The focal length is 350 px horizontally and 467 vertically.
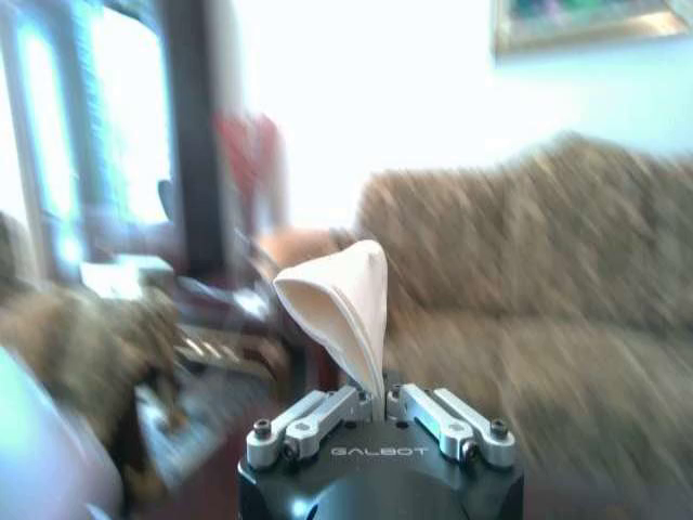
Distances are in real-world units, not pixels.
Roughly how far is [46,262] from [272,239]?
2279 millimetres

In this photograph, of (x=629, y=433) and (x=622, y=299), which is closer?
(x=629, y=433)

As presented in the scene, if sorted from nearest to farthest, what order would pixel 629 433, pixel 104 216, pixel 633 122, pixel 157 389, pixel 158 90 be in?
pixel 629 433 < pixel 157 389 < pixel 633 122 < pixel 158 90 < pixel 104 216

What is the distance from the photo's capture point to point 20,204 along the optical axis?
2.707m

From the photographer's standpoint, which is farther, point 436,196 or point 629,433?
point 436,196

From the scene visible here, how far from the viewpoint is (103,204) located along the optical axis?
2.531 meters

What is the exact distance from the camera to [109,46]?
226.5 cm

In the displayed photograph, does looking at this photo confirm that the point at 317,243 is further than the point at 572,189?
Yes

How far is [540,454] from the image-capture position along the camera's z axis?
103.4 centimetres

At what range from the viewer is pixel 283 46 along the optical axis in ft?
7.404

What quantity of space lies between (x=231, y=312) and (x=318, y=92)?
119.2 cm

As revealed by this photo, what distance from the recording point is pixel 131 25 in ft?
7.240

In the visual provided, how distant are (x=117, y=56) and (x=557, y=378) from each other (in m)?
2.770

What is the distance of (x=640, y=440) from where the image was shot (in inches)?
36.89

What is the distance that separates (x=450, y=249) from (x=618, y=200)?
69.2 centimetres

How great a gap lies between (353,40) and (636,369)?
1.821 m

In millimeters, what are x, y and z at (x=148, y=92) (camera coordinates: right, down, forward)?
(-1324, -839, 2274)

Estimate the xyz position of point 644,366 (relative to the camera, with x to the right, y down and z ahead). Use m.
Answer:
(0.939, 0.247, 1.117)

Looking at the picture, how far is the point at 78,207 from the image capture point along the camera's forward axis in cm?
259.5

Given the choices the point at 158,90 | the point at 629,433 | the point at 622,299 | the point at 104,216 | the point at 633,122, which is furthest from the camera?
the point at 104,216

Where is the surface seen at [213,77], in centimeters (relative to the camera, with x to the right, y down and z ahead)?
(-97.7, -99.3, 247.8)

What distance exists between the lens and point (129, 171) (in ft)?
7.715

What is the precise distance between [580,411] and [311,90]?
1913mm
